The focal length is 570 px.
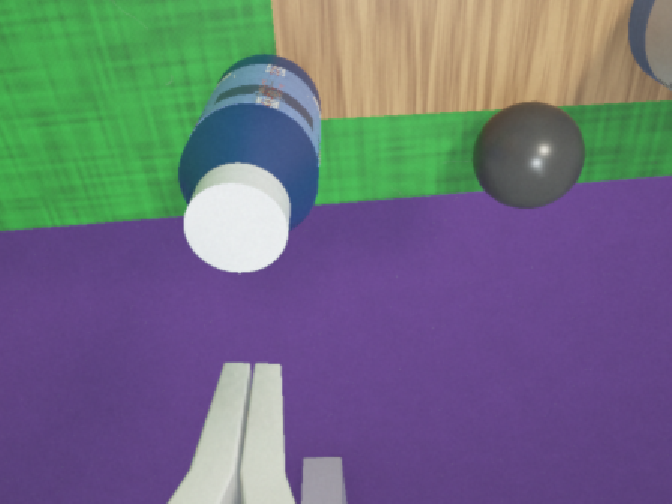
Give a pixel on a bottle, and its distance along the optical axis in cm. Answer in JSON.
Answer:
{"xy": [252, 164], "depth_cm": 16.8}

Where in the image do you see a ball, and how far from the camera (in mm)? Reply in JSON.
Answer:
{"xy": [528, 155], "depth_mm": 217}

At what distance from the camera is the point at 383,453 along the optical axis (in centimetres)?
168.5

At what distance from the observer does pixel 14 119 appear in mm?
248

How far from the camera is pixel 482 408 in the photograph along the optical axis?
62.11 inches

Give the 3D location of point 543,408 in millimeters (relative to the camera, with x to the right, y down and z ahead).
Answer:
(560, 425, 1578)

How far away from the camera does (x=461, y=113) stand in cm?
25.0

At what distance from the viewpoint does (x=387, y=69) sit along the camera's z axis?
0.238m

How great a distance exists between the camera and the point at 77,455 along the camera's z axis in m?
1.690

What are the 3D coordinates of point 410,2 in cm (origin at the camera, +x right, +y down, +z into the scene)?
(2.9, -9.7, 22.4)

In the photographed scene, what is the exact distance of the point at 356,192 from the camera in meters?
0.271

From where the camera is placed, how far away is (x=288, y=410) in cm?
158.0

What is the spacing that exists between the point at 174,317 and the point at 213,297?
12.1 cm

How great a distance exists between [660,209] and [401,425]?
0.850 metres
